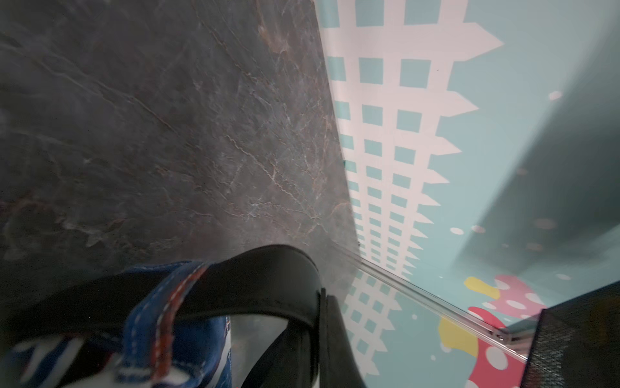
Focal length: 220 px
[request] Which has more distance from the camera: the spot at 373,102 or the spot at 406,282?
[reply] The spot at 406,282.
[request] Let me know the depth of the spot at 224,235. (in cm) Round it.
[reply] About 19 cm.
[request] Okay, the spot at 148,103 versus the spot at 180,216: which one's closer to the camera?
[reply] The spot at 148,103.
